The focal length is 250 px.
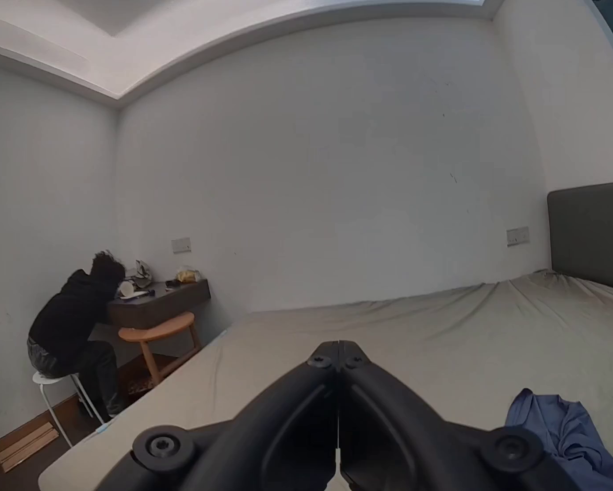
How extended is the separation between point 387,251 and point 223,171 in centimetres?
113.6

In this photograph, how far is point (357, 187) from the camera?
4.456ft

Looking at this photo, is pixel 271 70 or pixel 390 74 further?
pixel 271 70

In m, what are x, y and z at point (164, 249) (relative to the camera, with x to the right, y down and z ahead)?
(-1.069, 0.039, 1.717)

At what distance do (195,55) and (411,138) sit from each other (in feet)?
5.43

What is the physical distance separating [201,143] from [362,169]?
1.10 metres

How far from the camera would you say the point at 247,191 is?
1509 millimetres

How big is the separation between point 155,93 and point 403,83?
1.96 metres

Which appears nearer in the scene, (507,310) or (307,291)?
(507,310)

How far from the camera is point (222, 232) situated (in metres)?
1.58

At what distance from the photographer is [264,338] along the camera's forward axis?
3.728 feet

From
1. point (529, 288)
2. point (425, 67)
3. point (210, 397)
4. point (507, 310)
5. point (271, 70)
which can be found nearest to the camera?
point (210, 397)

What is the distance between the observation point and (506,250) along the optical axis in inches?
46.45

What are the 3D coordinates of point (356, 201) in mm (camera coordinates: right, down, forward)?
(278, -248, 1367)

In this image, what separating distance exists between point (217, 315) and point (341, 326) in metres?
0.95

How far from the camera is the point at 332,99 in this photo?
133.7 cm

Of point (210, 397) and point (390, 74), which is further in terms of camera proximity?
point (390, 74)

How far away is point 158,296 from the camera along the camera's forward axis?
1238mm

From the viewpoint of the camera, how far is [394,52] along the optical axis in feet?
3.99

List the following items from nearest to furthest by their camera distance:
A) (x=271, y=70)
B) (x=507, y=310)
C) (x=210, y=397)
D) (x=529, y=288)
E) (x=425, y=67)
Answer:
1. (x=210, y=397)
2. (x=507, y=310)
3. (x=529, y=288)
4. (x=425, y=67)
5. (x=271, y=70)

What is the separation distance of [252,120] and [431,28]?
1393 mm

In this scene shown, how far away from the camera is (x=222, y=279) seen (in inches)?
63.59

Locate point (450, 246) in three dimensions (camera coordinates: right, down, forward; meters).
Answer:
(0.813, 0.014, 1.268)
